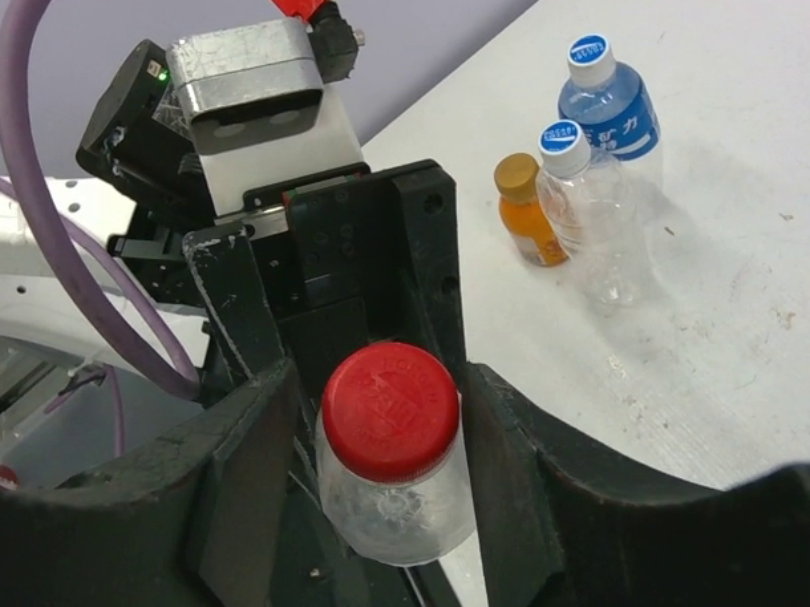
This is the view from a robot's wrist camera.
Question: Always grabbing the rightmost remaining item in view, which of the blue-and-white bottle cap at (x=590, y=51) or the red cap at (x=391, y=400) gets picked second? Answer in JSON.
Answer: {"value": "the red cap"}

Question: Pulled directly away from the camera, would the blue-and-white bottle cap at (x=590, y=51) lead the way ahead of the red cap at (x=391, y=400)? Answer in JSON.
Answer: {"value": "yes"}

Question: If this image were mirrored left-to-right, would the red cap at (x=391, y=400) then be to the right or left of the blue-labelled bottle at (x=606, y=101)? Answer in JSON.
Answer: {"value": "right"}

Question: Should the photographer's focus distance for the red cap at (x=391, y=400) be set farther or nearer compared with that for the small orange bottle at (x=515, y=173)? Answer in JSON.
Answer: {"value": "nearer"}

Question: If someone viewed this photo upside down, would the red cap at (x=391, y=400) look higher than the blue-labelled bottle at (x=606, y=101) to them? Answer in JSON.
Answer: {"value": "yes"}

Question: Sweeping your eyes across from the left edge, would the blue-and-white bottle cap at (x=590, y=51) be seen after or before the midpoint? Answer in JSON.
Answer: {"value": "after"}

